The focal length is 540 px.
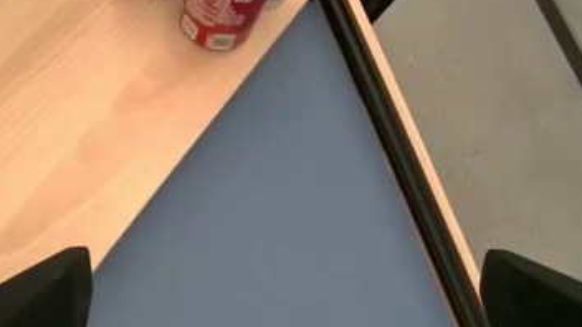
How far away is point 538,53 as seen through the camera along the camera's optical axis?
5.815 feet

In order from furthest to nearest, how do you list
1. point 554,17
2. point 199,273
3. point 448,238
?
point 554,17
point 448,238
point 199,273

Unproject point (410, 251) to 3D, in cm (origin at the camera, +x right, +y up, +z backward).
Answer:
(10.9, -8.2, -50.0)

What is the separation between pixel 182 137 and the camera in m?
0.42

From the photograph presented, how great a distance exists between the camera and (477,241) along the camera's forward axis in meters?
1.49

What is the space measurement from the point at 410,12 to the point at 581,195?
2.441 ft

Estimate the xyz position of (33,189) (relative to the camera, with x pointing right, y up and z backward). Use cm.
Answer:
(-18.8, -1.9, -37.4)

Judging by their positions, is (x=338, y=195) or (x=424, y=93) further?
(x=424, y=93)

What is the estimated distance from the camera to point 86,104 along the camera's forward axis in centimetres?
40.5

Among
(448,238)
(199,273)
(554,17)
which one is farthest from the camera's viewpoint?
(554,17)

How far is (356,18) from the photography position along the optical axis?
1.795 ft

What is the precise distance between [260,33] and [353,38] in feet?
0.37

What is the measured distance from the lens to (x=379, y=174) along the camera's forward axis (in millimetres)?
518

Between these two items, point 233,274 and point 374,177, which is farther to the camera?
point 374,177

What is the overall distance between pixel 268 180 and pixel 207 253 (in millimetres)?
86

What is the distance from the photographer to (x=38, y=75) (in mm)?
399

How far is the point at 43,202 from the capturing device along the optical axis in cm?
37.3

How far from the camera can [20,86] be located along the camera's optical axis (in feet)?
1.28

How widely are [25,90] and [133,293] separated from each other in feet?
0.59

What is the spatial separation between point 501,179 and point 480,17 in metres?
0.53

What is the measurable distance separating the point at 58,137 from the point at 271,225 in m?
0.19

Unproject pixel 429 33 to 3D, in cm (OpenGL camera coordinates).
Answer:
(40.9, 38.8, -165.8)

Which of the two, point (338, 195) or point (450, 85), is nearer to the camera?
point (338, 195)
